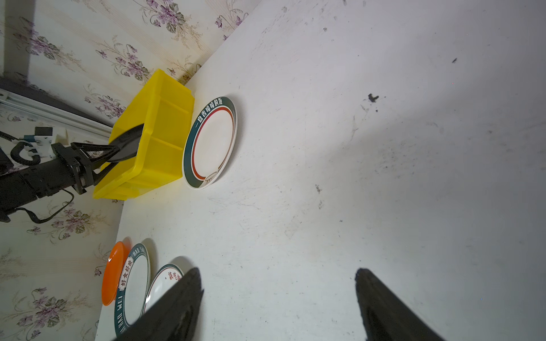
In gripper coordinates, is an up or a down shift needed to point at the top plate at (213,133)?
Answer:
Move the gripper down.
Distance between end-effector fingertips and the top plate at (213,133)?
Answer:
353 millimetres away.
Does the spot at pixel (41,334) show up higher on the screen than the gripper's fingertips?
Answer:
No.
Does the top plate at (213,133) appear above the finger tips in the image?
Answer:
Yes.
